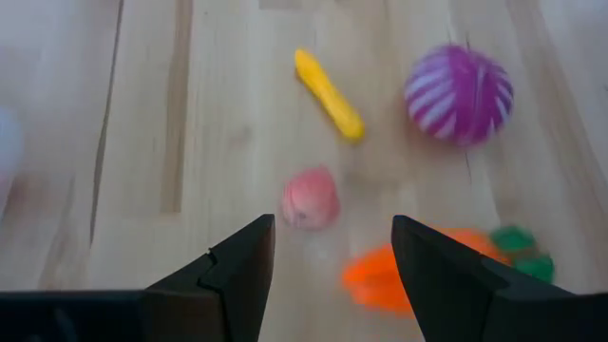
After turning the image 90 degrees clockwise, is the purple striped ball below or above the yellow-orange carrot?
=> below
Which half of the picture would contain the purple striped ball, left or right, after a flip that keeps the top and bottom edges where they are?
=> left
